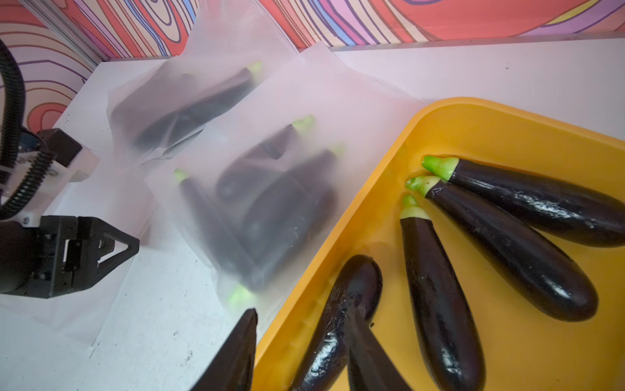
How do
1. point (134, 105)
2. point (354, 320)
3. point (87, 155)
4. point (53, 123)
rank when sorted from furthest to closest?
1. point (53, 123)
2. point (134, 105)
3. point (87, 155)
4. point (354, 320)

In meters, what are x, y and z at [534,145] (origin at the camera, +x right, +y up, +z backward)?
(0.210, 0.042, -0.197)

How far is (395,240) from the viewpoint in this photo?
24.1 cm

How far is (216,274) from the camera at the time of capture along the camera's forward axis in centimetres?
26.7

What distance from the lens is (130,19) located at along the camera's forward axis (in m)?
0.47

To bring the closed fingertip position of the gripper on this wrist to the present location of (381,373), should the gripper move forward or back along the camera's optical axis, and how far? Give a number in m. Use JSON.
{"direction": "back", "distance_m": 0.035}

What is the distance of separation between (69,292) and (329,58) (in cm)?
43.6

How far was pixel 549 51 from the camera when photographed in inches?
11.47

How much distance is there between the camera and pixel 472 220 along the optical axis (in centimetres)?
20.3

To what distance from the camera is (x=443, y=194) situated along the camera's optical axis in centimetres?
22.3

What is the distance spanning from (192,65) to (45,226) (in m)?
0.34

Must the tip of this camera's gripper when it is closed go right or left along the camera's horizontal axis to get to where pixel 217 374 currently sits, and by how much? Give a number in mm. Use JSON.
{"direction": "left", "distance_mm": 24}

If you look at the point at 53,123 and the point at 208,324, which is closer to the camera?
the point at 208,324

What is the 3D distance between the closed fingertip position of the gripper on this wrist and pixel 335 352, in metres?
0.12

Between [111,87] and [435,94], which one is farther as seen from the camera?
[111,87]

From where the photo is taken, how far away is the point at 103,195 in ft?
1.19

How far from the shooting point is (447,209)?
0.22 meters

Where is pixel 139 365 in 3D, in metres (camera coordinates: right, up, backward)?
(-0.183, -0.180, -0.247)

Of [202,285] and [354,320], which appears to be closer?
[354,320]

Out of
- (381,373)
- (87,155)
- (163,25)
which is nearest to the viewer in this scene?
(381,373)

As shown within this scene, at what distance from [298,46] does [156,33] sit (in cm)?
32.4

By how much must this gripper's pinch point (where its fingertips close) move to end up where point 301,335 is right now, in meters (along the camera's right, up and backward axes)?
(0.000, -0.077, -0.119)

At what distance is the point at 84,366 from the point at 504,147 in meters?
0.52

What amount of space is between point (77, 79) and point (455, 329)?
0.86 meters

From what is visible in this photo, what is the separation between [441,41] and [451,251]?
31.8 cm

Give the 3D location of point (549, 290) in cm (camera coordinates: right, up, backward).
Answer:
(19.0, -6.8, -16.8)

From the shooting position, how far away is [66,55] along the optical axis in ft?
1.71
